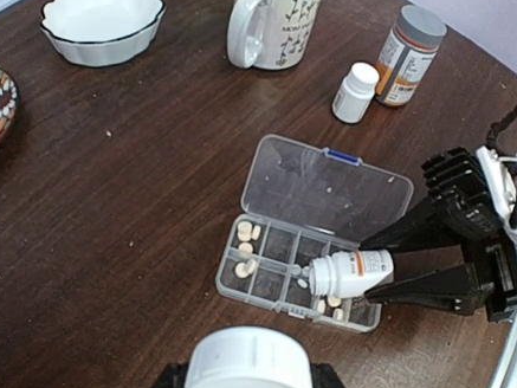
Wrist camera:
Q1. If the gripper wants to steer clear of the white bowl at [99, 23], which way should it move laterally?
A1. Right

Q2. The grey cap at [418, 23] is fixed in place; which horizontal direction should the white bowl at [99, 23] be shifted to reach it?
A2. Right

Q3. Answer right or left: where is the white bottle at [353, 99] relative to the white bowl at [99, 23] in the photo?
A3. Right

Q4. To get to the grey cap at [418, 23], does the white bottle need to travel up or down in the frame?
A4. Up

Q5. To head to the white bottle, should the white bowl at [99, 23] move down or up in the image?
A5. Down

